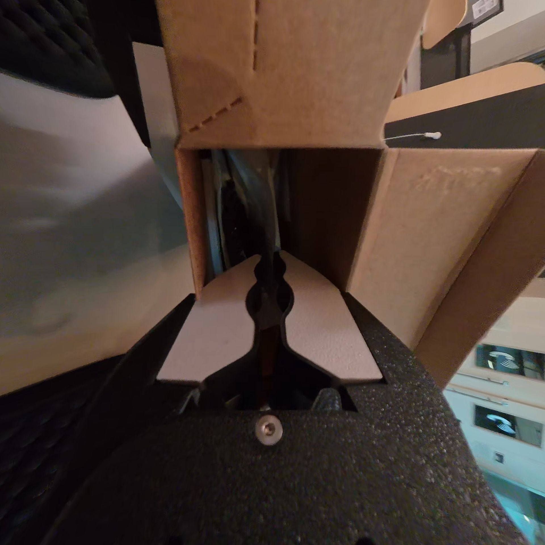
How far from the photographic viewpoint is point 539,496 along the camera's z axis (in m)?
3.579

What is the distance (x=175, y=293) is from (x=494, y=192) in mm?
297

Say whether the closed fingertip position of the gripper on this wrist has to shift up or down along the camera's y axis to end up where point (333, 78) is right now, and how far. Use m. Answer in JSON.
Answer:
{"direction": "up", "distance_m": 0.036}

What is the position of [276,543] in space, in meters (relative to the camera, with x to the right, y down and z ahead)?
(0.001, 0.043, 0.036)

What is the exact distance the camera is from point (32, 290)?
7.63 inches

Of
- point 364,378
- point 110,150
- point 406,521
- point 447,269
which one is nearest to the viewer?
point 406,521

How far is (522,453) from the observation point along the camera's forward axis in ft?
11.986

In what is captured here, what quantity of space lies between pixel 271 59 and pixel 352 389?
0.268 ft

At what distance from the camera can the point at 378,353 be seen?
7.0cm

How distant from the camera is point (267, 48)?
0.049 meters

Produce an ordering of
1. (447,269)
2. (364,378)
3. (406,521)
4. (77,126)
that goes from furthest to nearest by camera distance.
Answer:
(77,126)
(447,269)
(364,378)
(406,521)

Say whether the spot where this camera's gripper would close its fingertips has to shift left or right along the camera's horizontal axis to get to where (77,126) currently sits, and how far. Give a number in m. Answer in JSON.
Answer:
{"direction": "left", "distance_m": 0.181}

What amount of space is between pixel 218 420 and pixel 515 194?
12.2 cm

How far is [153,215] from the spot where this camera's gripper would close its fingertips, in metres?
0.195

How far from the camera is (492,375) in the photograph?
3.730 meters

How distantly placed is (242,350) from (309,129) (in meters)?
0.066

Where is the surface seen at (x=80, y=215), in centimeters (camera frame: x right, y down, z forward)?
(-18.2, -5.4, 21.6)

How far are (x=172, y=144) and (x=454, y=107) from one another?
0.480 metres

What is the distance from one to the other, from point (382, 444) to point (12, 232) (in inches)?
10.93

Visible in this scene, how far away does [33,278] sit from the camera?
0.635 feet

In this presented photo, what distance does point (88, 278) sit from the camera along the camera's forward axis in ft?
0.732

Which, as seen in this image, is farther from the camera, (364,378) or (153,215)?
(153,215)

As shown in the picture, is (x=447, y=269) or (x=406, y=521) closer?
(x=406, y=521)

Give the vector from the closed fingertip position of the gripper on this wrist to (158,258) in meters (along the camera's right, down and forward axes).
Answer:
(-0.136, -0.008, 0.130)

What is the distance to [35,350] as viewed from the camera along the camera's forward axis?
0.643ft

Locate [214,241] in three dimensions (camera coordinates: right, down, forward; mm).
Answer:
(-30, -16, 116)

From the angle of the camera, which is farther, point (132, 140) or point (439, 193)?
point (132, 140)
